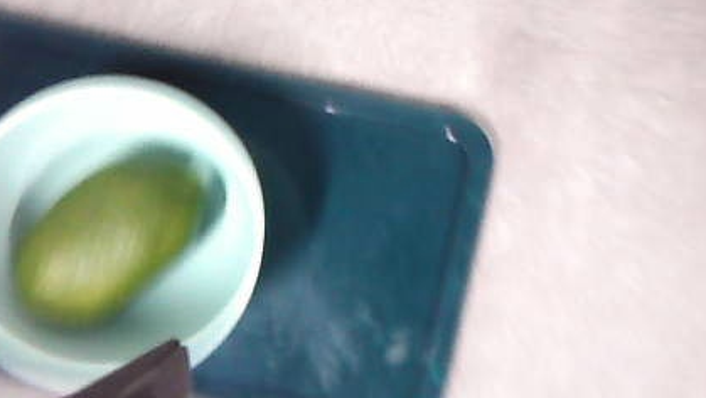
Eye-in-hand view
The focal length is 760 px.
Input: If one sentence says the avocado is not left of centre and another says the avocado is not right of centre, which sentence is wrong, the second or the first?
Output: the first
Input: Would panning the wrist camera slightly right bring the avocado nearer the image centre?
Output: no
